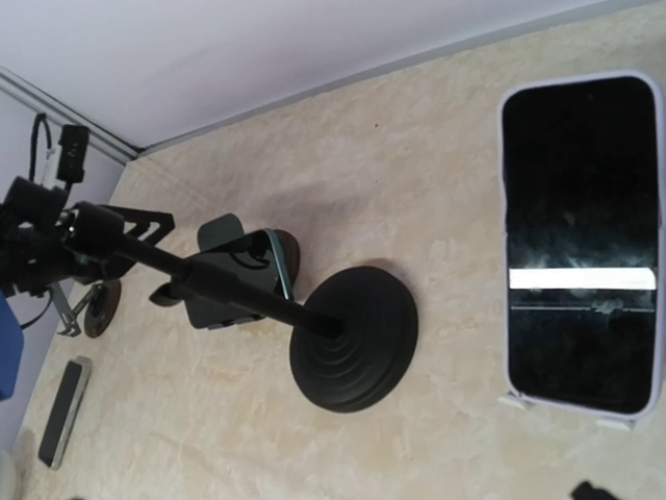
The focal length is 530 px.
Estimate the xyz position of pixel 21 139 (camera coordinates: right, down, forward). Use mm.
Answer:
(-541, -196, 849)

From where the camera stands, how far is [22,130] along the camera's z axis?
85.0 cm

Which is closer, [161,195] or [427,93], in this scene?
[427,93]

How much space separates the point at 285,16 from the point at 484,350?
404 millimetres

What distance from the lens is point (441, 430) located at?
31.9 cm

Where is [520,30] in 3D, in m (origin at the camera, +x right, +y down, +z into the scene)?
(0.171, -0.195, 0.436)

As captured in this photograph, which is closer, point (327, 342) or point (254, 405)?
point (327, 342)

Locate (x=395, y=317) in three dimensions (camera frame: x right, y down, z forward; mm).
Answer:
(47, 46, 363)

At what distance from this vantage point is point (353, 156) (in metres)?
0.500

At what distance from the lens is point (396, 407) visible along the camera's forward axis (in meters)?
0.349

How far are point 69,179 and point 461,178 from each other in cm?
34.3

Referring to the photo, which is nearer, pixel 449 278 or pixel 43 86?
pixel 449 278

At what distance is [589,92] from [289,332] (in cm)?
31.5

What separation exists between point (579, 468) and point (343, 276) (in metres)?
0.222

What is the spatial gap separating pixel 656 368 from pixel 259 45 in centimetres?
53.5

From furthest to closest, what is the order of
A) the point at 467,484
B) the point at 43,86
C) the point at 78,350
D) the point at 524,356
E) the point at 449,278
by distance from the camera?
the point at 43,86 > the point at 78,350 > the point at 449,278 > the point at 467,484 > the point at 524,356

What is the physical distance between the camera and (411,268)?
394 mm

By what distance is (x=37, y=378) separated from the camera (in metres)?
0.840

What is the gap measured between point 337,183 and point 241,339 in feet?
0.561

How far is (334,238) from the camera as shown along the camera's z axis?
46.7cm

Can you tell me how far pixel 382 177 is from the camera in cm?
45.9

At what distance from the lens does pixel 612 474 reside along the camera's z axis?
9.55 inches

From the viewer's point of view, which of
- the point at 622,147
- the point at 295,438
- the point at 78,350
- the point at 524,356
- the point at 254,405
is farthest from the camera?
the point at 78,350
